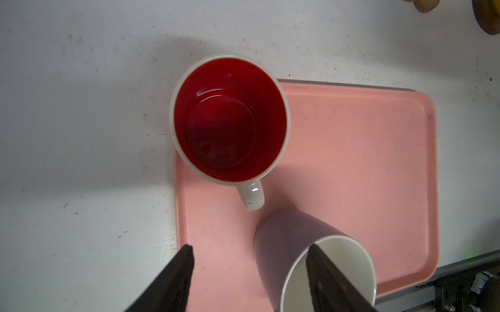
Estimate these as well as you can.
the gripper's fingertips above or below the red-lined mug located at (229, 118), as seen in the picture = below
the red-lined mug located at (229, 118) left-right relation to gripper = left
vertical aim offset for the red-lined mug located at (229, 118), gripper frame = 3.2 cm up
